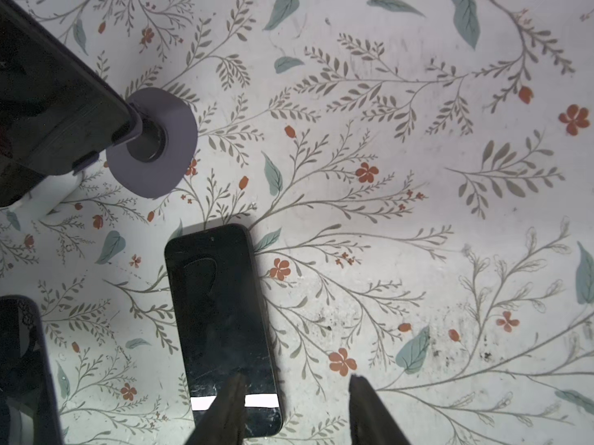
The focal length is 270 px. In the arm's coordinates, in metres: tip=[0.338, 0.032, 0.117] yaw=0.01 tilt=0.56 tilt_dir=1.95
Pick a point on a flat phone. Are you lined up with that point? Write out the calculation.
Flat phone: at (219, 312)
Going straight down, the gripper lands at: (325, 319)
Gap right in the picture ≈ -0.077 m
Gap up in the picture ≈ 0.003 m
Picture right, in the arm's axes = (cos(yaw), sin(yaw)) = (cos(0.01), sin(0.01)) = (1.000, 0.010)
Picture up, in the arm's axes = (-sin(yaw), cos(yaw)) = (-0.010, 1.000)
Move = gap right × picture right + gap up × picture up = -0.077 × (1.000, 0.010) + 0.003 × (-0.010, 1.000) = (-0.077, 0.002) m
New position = tip + move = (0.338, 0.032) + (-0.077, 0.002) = (0.261, 0.034) m
Distance to move = √((-0.077)² + 0.002²) = 0.077 m
Lined up (within 0.02 m)? 0.077 ≥ 0.02, so no
